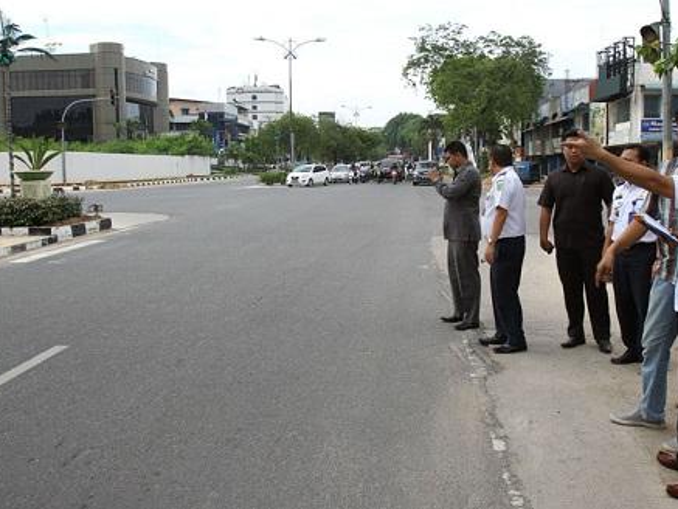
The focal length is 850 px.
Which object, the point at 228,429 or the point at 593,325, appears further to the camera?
the point at 593,325

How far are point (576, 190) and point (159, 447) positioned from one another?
3941 mm

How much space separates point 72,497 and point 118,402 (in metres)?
1.48

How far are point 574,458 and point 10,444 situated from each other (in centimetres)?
304

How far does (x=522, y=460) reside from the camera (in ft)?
14.4

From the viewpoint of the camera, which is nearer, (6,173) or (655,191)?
(655,191)

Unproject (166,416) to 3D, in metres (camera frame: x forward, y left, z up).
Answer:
(5.12, 1.03, -0.97)

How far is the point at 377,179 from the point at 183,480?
53.4 metres

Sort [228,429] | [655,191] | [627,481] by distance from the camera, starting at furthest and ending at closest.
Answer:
[228,429] → [627,481] → [655,191]

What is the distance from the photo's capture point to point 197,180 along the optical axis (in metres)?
67.9

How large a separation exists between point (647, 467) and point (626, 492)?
390 millimetres

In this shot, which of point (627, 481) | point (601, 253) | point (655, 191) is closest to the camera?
point (655, 191)

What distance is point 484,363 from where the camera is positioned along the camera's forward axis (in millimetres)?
6408

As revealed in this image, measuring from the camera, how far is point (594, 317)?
6831 mm

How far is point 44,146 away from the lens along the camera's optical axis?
25.3 meters

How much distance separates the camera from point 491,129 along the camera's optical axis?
166 ft

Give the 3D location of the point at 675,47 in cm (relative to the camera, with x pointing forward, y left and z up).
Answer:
(591, -240, 148)

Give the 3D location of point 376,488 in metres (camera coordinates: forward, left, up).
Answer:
(4.03, -0.18, -1.11)

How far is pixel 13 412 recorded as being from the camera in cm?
527

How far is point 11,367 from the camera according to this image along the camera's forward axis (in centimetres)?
635

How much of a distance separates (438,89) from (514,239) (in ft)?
144

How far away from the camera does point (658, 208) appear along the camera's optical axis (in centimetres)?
487

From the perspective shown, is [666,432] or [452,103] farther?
[452,103]
